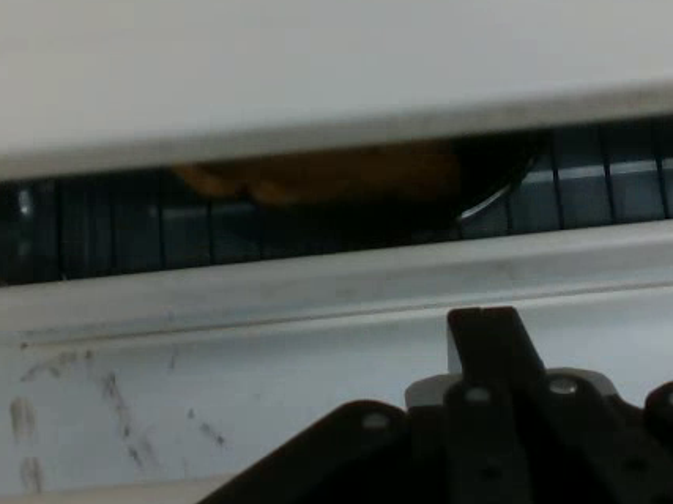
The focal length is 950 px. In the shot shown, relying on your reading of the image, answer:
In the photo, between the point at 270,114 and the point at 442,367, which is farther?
the point at 442,367

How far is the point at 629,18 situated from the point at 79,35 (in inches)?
4.38

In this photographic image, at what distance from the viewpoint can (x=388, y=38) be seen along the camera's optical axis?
0.19 meters

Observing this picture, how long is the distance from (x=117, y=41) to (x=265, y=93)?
3.3 cm

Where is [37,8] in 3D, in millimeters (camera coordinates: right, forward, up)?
(-62, 199, 51)

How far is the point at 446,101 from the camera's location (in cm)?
19.0

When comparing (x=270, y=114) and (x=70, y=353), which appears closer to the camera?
(x=270, y=114)

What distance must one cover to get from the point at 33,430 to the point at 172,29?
370 millimetres

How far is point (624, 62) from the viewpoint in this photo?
7.41 inches

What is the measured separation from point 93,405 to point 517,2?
386 millimetres

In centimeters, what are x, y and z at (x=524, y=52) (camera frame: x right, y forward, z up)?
(3.7, 19.0, 4.0)

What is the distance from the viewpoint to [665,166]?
466 millimetres

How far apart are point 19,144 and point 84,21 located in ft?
0.10

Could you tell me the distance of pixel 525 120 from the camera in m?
0.20

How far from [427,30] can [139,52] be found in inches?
2.32

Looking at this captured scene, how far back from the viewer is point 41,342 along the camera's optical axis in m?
0.52

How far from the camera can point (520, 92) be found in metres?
0.19

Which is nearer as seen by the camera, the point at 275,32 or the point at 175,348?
the point at 275,32

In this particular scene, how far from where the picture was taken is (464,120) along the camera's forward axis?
0.20 metres

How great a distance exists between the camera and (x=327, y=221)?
417 millimetres

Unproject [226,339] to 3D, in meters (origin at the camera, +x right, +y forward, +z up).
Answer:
(-0.060, 0.516, -0.048)
